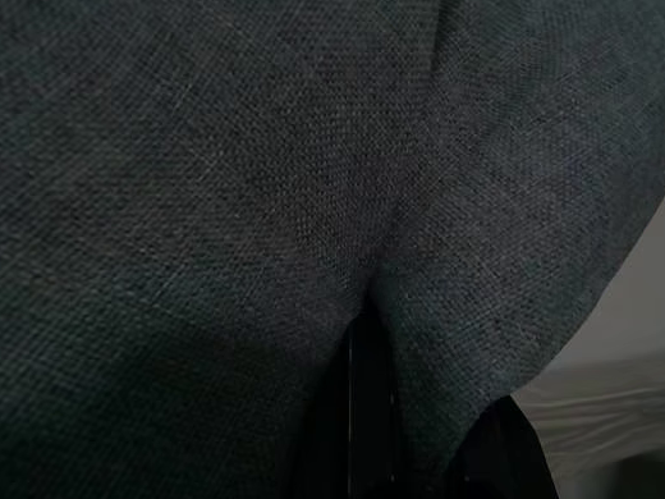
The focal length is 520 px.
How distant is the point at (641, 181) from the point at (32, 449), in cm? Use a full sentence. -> The distance of the point at (32, 449) from the point at (641, 181) is about 10.2 cm.
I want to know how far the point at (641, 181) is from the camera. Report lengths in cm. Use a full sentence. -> From where the picture was taken, the point at (641, 181) is about 9.1 cm away.
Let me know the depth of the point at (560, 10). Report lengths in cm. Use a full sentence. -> From the lens, the point at (560, 10) is about 9.6 cm away.
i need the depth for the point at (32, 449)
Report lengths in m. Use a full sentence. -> Along the camera's viewing axis, the point at (32, 449) is 0.062 m out.
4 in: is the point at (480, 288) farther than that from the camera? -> no
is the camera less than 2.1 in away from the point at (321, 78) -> no
